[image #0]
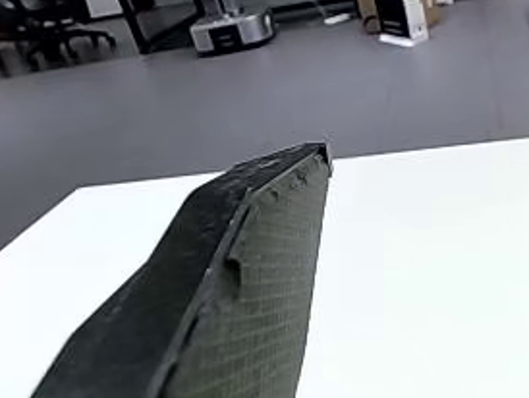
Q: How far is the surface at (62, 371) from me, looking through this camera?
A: Roughly 65 millimeters.
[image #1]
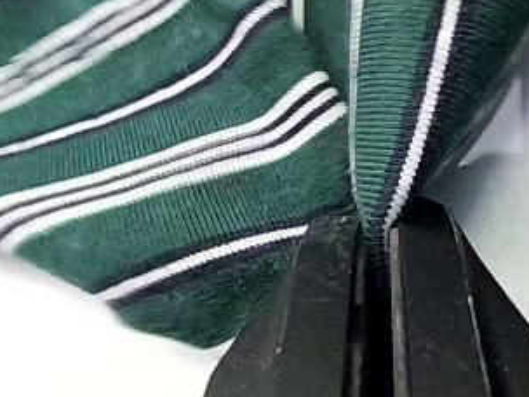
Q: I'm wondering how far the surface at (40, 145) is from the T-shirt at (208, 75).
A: It comes to 48 millimeters.
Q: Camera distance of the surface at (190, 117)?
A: Roughly 123 millimeters.
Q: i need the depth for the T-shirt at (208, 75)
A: I'd estimate 122 millimeters.
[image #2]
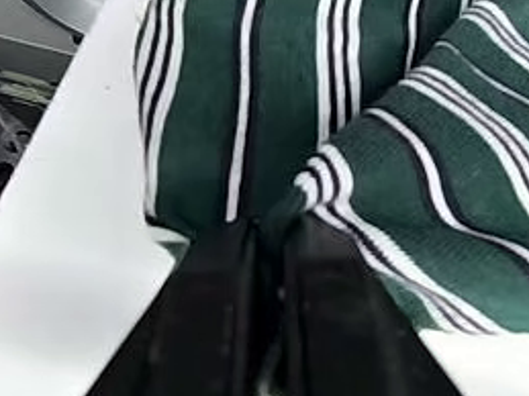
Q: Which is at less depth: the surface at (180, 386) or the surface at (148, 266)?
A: The surface at (180, 386) is nearer.
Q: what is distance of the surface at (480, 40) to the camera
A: Approximately 140 millimeters.
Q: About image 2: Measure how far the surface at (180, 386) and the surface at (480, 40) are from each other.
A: That's roughly 111 millimeters.
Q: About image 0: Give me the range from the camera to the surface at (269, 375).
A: The depth is 76 millimeters.
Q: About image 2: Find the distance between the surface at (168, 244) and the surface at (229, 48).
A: Roughly 49 millimeters in a straight line.
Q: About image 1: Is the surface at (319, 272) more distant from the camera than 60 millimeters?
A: yes
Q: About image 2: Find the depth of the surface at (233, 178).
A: Looks like 135 millimeters.
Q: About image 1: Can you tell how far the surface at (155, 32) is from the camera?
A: Roughly 130 millimeters from the viewpoint.
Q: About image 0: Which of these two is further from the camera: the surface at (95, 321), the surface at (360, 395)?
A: It's the surface at (360, 395).
